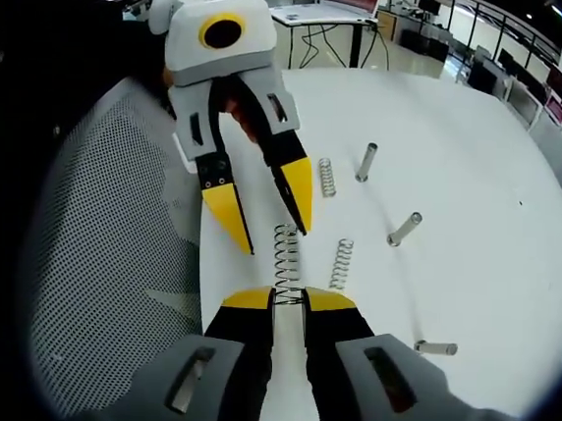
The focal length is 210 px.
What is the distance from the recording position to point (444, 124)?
13.99 inches

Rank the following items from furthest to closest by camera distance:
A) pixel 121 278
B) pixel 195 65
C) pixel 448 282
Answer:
pixel 448 282
pixel 121 278
pixel 195 65

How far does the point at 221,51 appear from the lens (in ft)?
0.319

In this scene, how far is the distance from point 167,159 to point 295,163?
190 mm

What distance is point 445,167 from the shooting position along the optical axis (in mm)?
282

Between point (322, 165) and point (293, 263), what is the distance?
0.142 metres

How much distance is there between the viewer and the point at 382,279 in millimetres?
194

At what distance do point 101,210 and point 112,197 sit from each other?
19mm

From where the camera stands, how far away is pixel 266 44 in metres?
0.103

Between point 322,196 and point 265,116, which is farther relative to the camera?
point 322,196

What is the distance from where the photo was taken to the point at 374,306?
0.179 m

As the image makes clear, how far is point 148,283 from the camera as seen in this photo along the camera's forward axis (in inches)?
6.84

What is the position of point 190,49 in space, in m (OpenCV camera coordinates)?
(-0.055, -0.098, 0.089)

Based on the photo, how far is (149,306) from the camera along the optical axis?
6.42 inches

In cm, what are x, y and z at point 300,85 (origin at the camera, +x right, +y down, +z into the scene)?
(4.5, -29.3, 42.7)

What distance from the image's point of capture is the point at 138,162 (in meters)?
0.191

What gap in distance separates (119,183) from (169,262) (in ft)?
0.345

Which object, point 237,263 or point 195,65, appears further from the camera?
point 237,263

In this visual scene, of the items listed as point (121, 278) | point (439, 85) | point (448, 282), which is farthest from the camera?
point (439, 85)

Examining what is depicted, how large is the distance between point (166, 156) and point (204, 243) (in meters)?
0.125

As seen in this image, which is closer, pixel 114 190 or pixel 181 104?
pixel 181 104

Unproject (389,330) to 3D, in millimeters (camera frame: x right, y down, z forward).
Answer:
(109, 121, 163)
